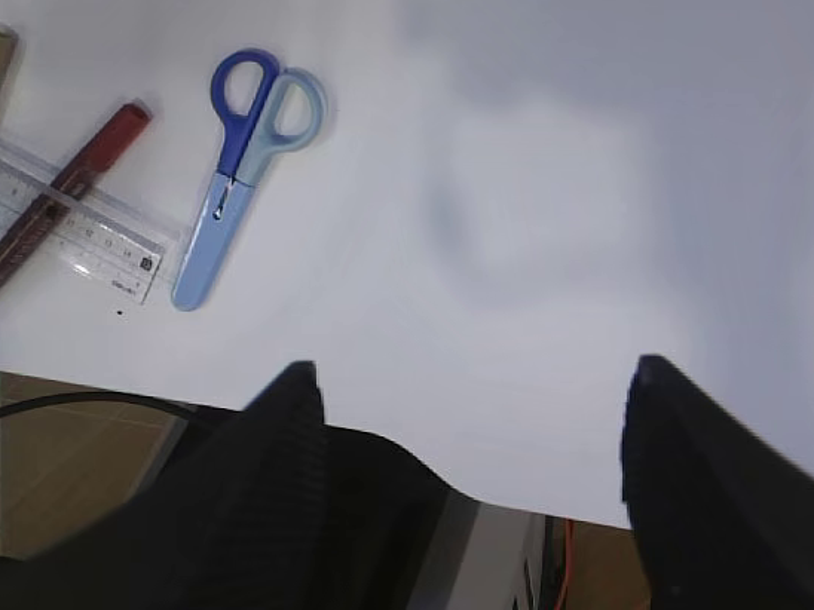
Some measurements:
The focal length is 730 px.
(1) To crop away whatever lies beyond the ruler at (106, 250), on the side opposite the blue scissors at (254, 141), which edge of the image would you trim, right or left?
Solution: left
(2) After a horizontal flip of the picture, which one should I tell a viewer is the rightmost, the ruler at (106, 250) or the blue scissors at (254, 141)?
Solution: the ruler
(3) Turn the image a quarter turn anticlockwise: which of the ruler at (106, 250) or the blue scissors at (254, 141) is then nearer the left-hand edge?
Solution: the blue scissors
